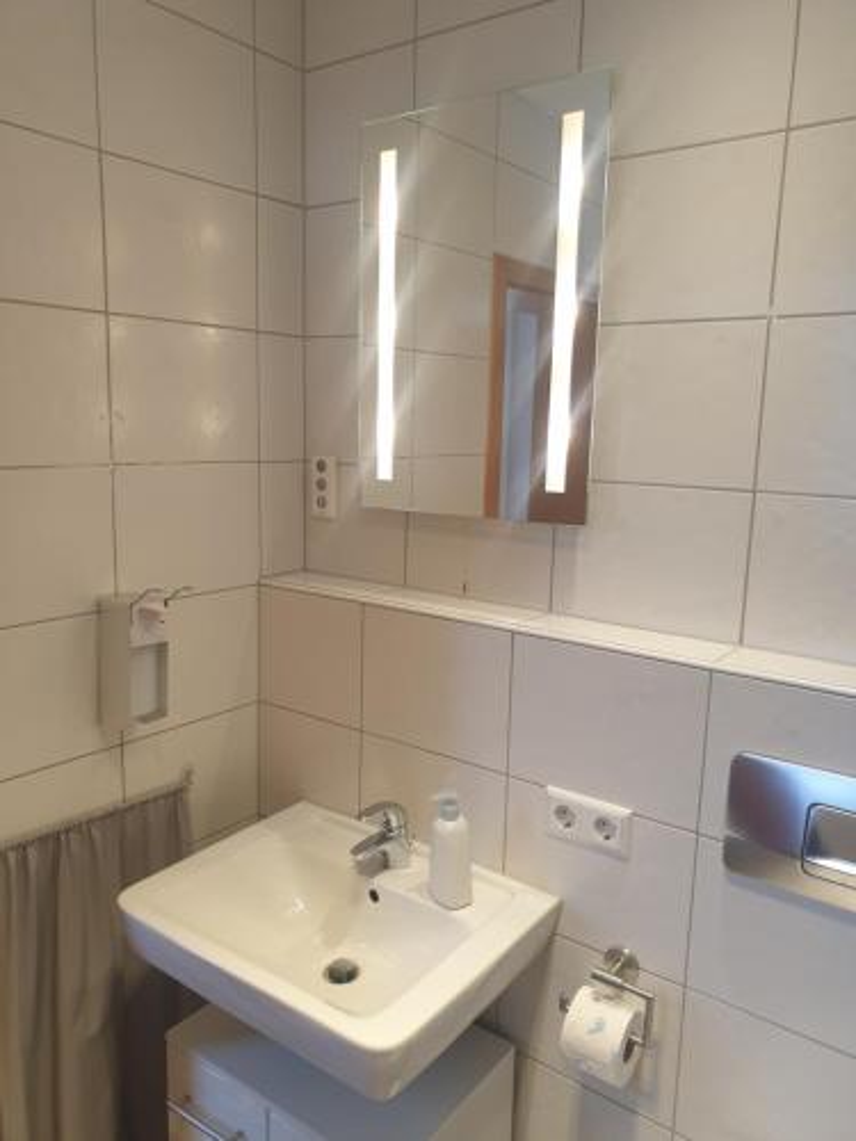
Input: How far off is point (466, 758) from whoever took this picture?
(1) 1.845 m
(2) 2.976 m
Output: 1
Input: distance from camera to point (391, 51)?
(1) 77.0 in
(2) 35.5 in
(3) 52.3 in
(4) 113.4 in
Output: 1
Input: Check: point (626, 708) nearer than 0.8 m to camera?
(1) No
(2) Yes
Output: 1
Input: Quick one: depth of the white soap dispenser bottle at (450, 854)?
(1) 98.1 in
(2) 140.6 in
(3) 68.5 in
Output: 3
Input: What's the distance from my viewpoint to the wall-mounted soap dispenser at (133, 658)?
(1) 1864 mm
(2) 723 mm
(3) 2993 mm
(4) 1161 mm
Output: 1
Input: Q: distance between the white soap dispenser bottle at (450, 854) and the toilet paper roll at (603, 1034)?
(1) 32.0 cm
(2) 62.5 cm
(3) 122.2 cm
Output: 1
